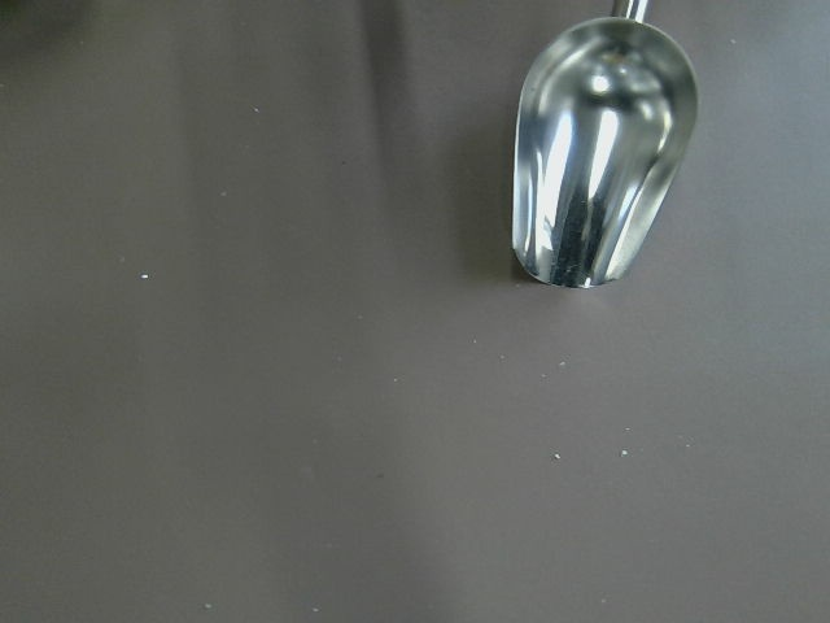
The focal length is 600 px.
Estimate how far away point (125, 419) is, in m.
0.372
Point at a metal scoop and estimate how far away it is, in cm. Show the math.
Location: (610, 94)
Edge pixels: (517, 130), (683, 154)
Apparent span = √((683 − 517)² + (154 − 130)²) = 168 px
Physical span ≈ 9.6 cm
Distance from the camera = focal length × physical span ÷ apparent span = 600 × 9.6 ÷ 168 = 34.3 cm
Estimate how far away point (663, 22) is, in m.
0.374
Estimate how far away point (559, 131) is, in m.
0.343
